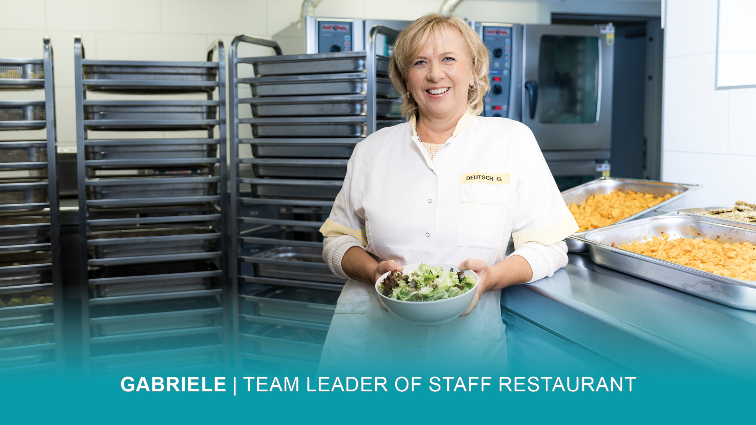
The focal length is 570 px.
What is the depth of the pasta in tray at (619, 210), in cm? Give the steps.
Edge pixels: (573, 217), (672, 195)
True size ~ 35.5 cm
Size in the image = sqrt((672 - 573)**2 + (217 - 195)**2) = 101 px
Distance = focal length * true size / size in the image = 570 * 35.5 / 101 = 200.3 cm
